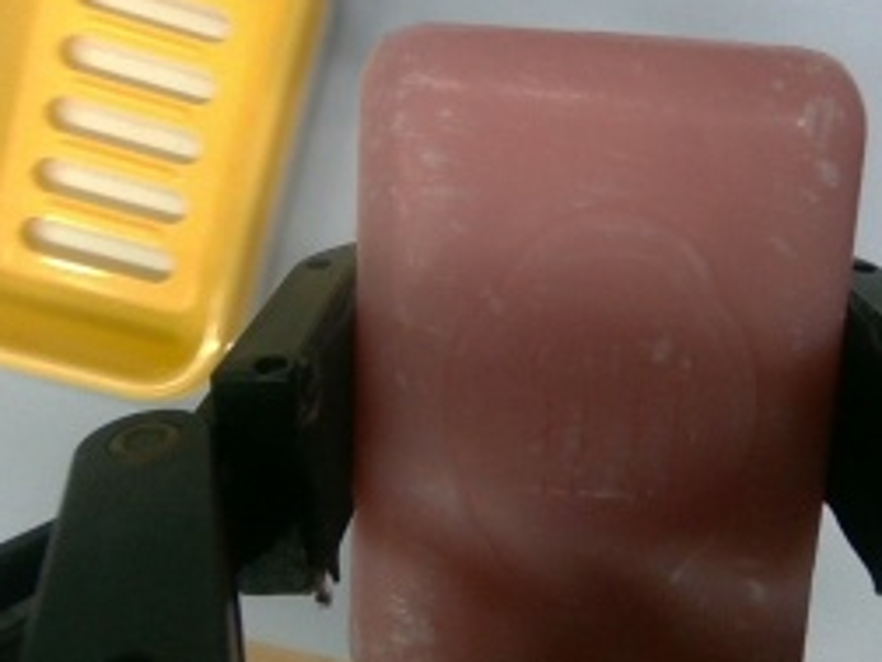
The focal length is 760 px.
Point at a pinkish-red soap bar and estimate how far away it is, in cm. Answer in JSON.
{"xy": [603, 281], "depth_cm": 6.7}
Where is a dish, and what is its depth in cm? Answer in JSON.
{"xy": [85, 110], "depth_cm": 20.8}
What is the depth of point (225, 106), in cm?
21.1
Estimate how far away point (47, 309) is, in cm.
20.9
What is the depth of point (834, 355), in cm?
7.1
